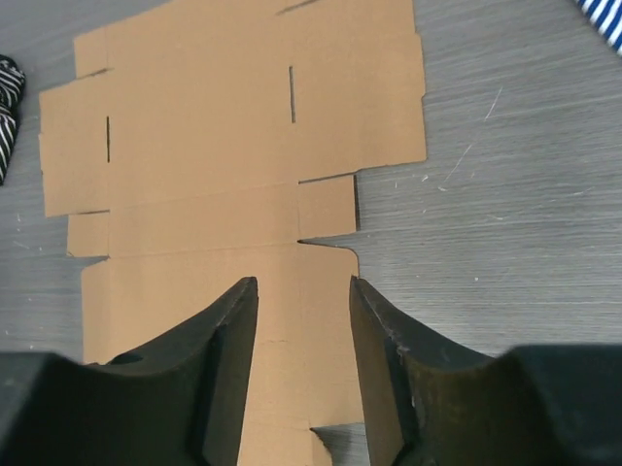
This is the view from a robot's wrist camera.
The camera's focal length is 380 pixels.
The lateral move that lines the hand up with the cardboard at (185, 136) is 13.7 centimeters to the left.
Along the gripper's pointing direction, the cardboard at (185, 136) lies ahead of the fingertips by 28.9 centimeters.
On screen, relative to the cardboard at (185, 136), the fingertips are lower.
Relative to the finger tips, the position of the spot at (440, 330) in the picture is lower.
